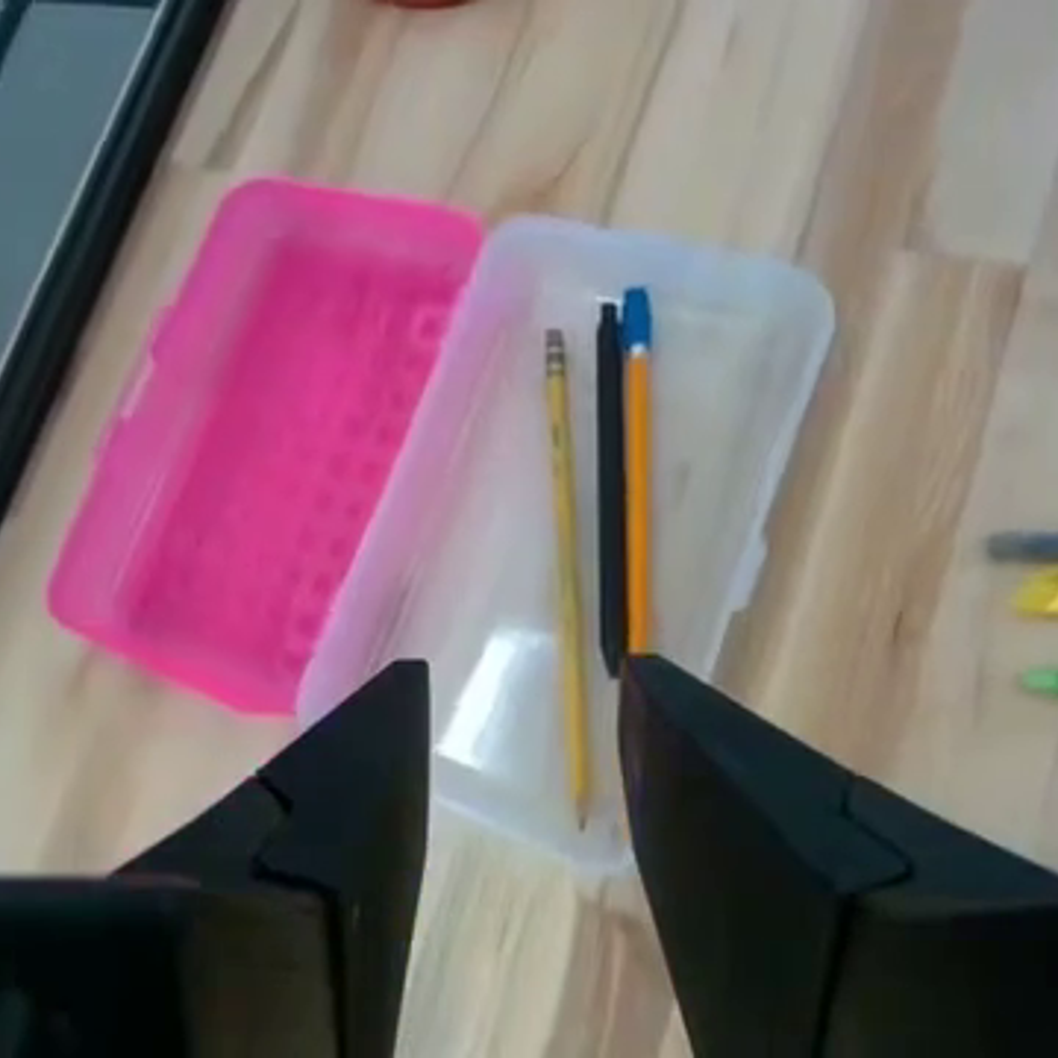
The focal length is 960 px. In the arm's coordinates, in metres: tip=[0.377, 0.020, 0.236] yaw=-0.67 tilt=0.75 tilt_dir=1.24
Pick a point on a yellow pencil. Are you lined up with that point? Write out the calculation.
Yellow pencil: at (565, 559)
Where the gripper would land if it went straight down: (684, 820)
Offset right in the picture: about -0.034 m
Offset up in the picture: about 0.094 m
Picture right, in the arm's axes = (cos(yaw), sin(yaw)) = (cos(-0.67), sin(-0.67)) = (0.784, -0.621)
Picture up, in the arm's axes = (-sin(yaw), cos(yaw)) = (0.621, 0.784)
Move = offset right * picture right + offset up * picture up = -0.034 * (0.784, -0.621) + 0.094 * (0.621, 0.784) = (0.032, 0.095) m
Goal = tip + move = (0.377, 0.020) + (0.032, 0.095) = (0.409, 0.115) m
Distance to move = sqrt(0.032^2 + 0.095^2) = 0.100 m
Lined up (within 0.02 m)? 0.100 >= 0.02, so no
